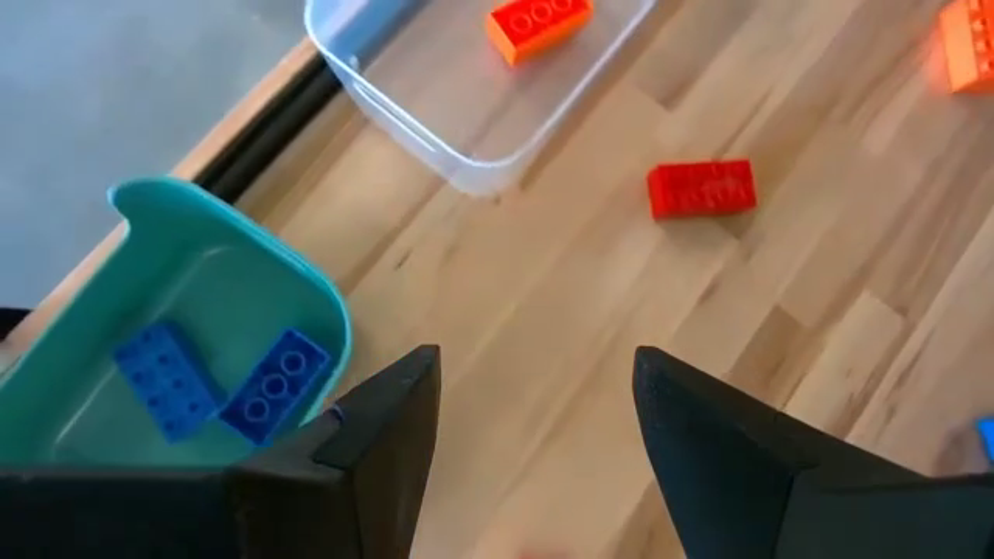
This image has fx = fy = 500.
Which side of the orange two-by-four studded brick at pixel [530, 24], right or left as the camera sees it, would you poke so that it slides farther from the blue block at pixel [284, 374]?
left
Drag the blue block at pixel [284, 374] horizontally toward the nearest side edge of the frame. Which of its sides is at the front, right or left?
left
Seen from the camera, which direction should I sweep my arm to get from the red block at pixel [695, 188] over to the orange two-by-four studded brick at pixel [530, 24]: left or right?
left
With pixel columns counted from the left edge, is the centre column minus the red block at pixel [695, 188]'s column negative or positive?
negative
